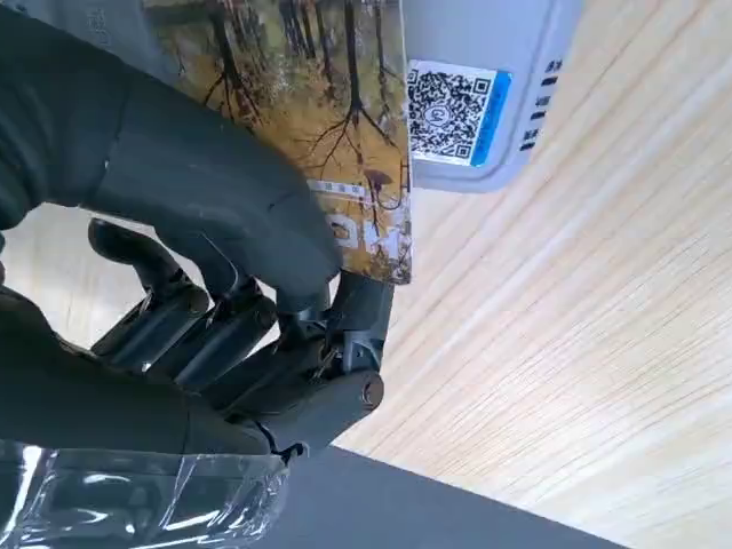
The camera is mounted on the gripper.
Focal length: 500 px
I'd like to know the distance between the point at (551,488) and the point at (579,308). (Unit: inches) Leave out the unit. 5.6
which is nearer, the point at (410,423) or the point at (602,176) point at (602,176)
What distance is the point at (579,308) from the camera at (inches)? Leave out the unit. 7.2
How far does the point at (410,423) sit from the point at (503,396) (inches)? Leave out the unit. 1.9
